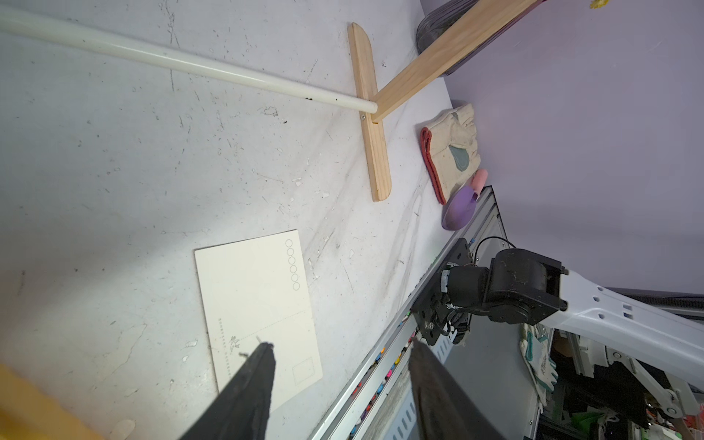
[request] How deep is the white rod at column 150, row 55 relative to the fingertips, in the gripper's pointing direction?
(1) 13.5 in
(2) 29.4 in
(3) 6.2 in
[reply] 3
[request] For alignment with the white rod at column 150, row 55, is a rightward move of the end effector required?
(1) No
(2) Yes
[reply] 1
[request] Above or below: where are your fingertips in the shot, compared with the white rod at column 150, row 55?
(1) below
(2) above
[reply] 1
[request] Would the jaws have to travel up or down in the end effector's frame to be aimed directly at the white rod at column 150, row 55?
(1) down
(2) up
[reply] 2
